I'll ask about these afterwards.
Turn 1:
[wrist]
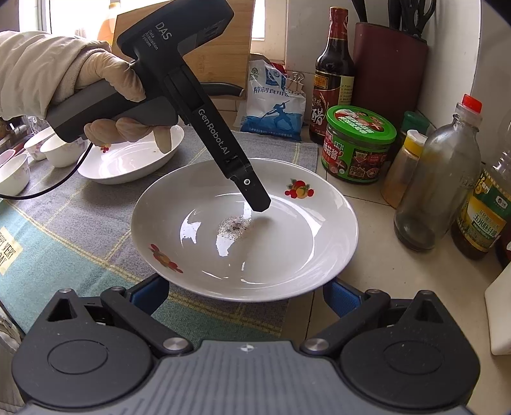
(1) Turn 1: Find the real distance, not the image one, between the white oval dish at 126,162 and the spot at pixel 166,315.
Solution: 27.6 centimeters
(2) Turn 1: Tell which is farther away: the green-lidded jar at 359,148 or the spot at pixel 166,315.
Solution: The green-lidded jar at 359,148
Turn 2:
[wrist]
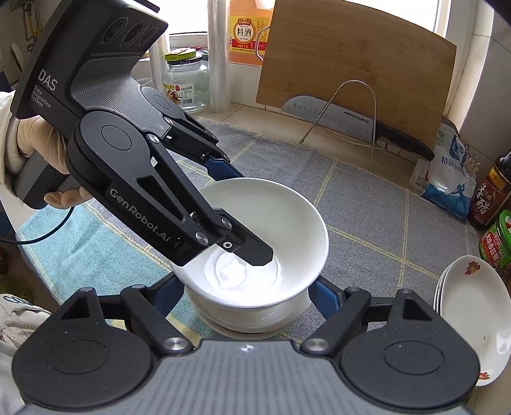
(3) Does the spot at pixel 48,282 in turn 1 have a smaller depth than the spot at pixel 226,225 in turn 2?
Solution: No
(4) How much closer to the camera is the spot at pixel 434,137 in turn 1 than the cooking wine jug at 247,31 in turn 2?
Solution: 25.4 centimeters
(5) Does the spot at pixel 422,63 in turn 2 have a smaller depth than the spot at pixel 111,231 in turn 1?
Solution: No
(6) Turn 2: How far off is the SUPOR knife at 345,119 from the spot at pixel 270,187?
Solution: 30.1 centimeters
